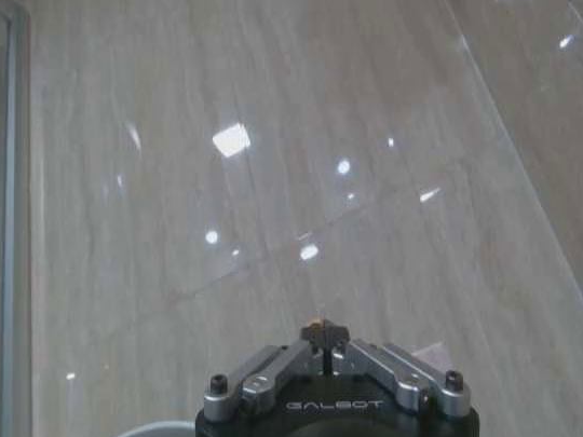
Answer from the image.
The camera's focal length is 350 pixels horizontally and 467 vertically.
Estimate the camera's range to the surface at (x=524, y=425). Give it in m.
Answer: about 0.635 metres
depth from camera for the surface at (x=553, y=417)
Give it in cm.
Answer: about 62.5 centimetres
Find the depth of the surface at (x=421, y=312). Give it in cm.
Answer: about 73.0 centimetres
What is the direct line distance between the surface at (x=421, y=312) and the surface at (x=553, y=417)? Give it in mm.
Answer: about 277 millimetres
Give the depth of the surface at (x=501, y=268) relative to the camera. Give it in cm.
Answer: about 70.7 centimetres
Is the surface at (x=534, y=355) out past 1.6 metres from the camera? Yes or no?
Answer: no
